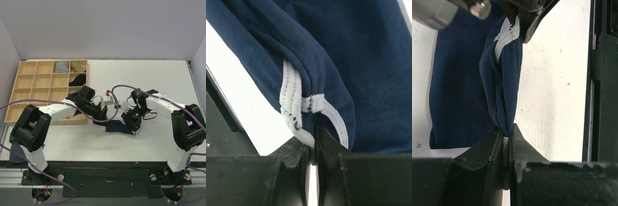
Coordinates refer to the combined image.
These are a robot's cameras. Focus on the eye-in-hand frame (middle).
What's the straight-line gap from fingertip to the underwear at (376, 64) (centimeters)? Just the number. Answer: 6.8
